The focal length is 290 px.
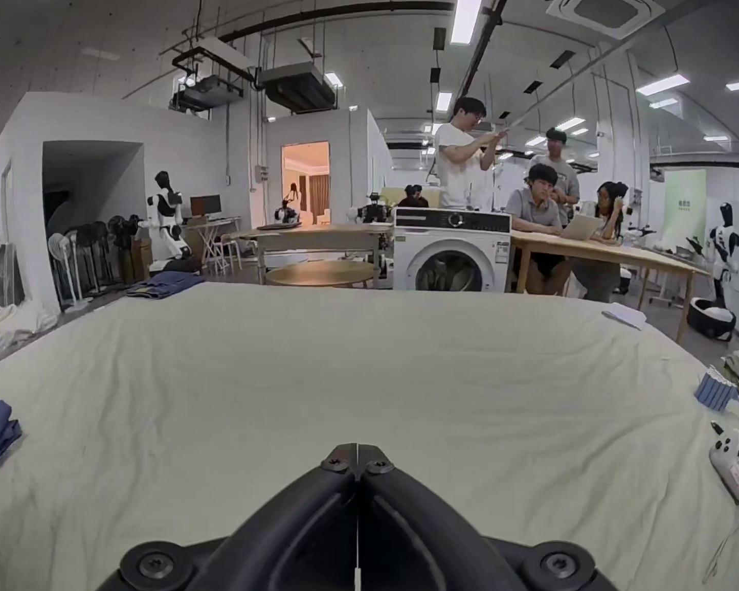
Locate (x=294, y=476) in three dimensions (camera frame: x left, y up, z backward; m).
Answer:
(0.080, -0.194, -0.264)

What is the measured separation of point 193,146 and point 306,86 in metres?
2.447

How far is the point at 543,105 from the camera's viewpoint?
20.371 feet

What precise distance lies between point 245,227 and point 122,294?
307.2 cm

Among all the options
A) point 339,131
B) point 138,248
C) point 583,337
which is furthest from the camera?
point 339,131

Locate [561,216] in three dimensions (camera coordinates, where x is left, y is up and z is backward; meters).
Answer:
(-1.569, 0.677, -2.013)

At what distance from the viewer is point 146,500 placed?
0.641 ft

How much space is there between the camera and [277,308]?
785mm

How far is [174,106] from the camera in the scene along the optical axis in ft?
13.399

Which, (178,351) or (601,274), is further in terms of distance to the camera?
(601,274)

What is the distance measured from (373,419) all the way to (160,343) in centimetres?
51.6

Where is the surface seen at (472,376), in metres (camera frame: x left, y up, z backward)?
(-0.174, -0.133, -0.456)

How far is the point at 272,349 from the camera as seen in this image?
54.4cm

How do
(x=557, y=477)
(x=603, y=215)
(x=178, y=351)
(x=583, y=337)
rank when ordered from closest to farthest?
(x=557, y=477) → (x=178, y=351) → (x=583, y=337) → (x=603, y=215)

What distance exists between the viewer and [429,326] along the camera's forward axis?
0.665m

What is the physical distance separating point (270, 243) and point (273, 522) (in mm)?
1682

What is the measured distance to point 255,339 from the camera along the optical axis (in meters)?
0.584

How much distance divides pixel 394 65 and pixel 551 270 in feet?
24.900

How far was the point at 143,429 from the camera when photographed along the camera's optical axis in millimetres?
295

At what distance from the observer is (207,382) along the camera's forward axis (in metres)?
0.421

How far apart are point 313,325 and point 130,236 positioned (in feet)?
14.637

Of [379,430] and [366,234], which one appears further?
[366,234]
